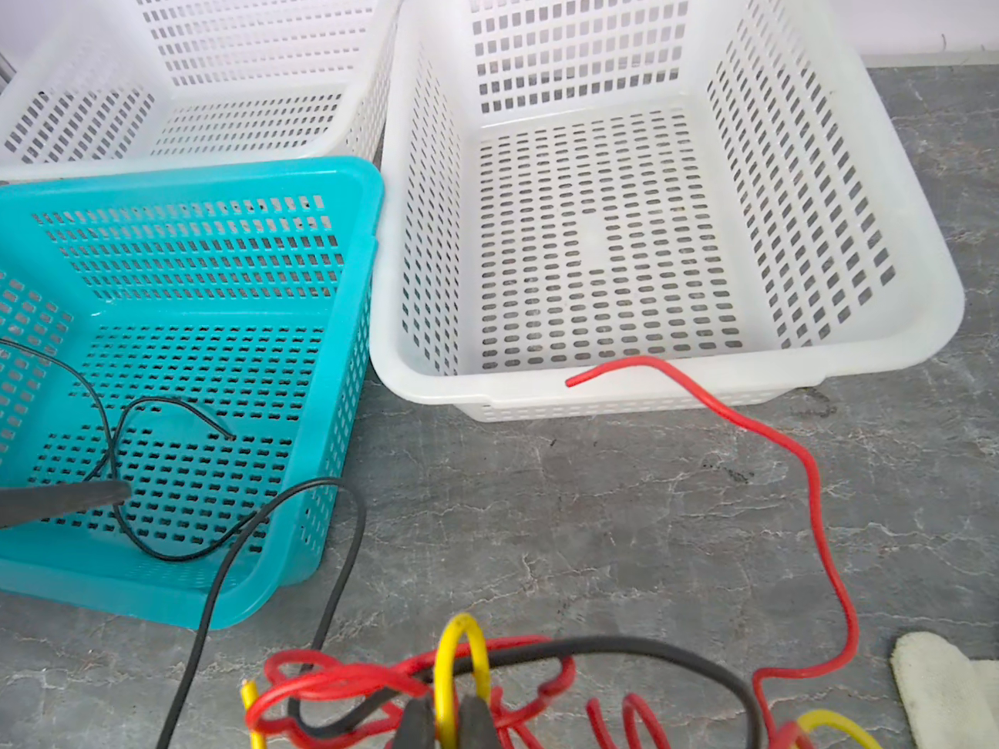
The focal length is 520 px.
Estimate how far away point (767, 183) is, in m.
0.337
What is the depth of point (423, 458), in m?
0.352
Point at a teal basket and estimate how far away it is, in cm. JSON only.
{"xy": [189, 284], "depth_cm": 42.2}
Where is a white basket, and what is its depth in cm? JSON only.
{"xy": [646, 169], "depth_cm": 40.7}
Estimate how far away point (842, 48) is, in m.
0.284
